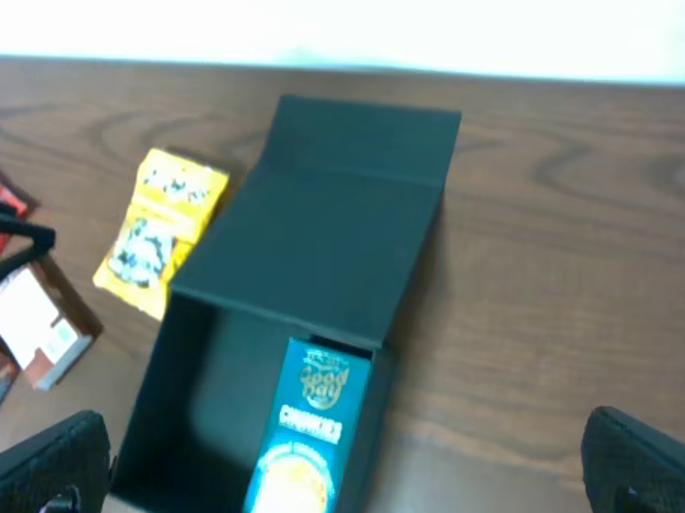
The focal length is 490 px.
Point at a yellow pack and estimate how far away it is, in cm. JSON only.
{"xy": [181, 185], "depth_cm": 51.8}
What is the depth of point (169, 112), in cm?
58.6
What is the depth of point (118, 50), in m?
0.631
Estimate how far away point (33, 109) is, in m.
0.658
